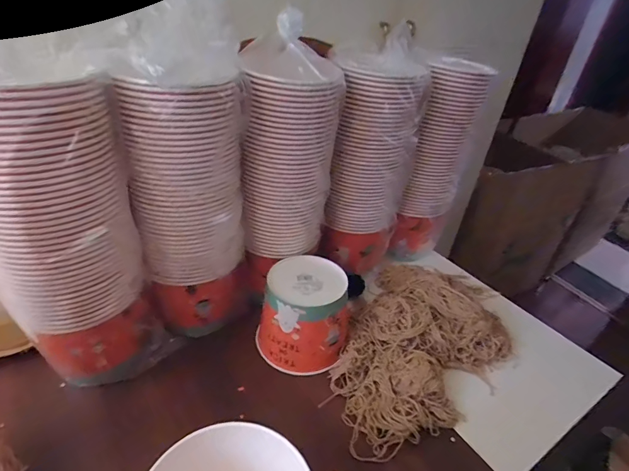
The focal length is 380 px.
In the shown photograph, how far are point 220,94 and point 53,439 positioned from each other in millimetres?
501

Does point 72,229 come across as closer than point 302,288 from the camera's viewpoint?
Yes

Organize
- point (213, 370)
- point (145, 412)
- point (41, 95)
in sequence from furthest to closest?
point (213, 370) > point (145, 412) > point (41, 95)

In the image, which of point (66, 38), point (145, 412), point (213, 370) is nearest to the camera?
point (66, 38)

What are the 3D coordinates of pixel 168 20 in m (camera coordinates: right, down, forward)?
(-0.166, -0.245, 0.431)

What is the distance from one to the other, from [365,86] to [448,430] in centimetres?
53.1

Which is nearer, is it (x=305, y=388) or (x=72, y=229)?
(x=72, y=229)

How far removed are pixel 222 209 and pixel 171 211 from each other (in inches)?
2.68

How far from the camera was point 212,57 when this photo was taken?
45.9 centimetres

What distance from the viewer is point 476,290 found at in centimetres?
84.2

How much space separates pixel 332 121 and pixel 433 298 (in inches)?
14.24

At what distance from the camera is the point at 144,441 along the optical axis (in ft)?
1.693

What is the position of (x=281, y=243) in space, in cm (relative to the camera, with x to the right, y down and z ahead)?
(-5.7, 1.4, 65.6)

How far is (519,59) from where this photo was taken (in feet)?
3.097

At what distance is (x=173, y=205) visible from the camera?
49.0cm

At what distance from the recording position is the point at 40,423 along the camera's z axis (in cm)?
52.1

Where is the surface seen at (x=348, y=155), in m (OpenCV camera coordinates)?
(0.059, -0.141, 0.665)

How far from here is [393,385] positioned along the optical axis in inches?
22.90

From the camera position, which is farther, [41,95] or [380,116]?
[380,116]

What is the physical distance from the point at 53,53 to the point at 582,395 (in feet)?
3.540

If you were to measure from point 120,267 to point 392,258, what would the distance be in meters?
0.613

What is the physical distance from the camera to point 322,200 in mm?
664

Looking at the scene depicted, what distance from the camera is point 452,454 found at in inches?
21.02
